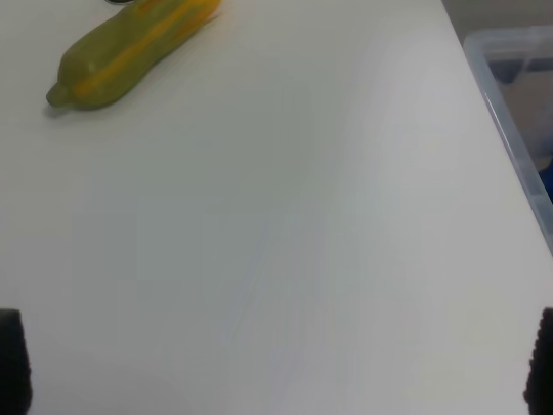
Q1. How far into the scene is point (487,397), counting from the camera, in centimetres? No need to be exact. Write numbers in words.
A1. Thirty-seven centimetres.

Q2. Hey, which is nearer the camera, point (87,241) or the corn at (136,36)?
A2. Point (87,241).

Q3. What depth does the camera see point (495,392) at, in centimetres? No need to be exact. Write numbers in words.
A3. Thirty-seven centimetres.

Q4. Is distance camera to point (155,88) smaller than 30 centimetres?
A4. No.

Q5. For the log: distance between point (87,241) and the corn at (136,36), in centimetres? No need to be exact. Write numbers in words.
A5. Seventeen centimetres.

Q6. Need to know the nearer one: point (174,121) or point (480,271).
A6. Point (480,271).

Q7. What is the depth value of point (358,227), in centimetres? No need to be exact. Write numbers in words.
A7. Forty-four centimetres.

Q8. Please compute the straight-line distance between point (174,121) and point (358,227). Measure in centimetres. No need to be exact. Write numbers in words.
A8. Seventeen centimetres.

